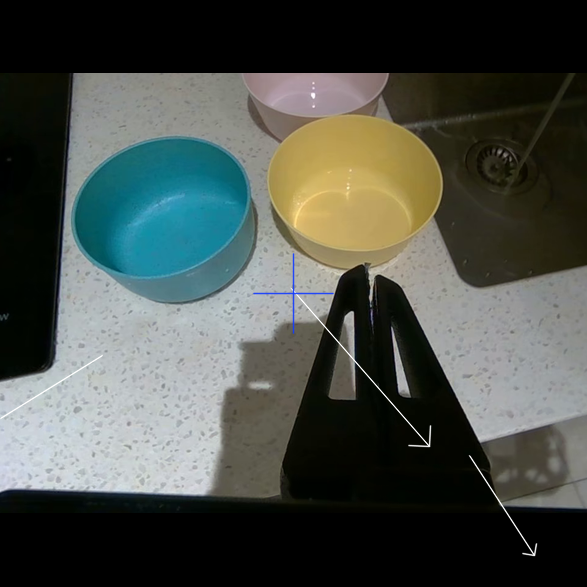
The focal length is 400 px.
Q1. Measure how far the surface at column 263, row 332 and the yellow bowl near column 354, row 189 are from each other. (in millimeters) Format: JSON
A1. {"value_mm": 145}

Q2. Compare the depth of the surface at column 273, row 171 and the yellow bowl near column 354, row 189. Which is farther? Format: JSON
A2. {"value": "yellow bowl near column 354, row 189"}

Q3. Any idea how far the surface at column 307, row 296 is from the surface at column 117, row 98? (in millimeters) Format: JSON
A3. {"value_mm": 273}

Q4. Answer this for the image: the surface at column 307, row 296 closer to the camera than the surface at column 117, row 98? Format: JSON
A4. {"value": true}

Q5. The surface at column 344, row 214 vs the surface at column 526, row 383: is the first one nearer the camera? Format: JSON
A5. {"value": false}

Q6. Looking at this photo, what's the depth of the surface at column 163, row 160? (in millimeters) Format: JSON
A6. {"value_mm": 308}

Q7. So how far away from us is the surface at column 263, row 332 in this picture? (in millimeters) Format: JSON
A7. {"value_mm": 286}

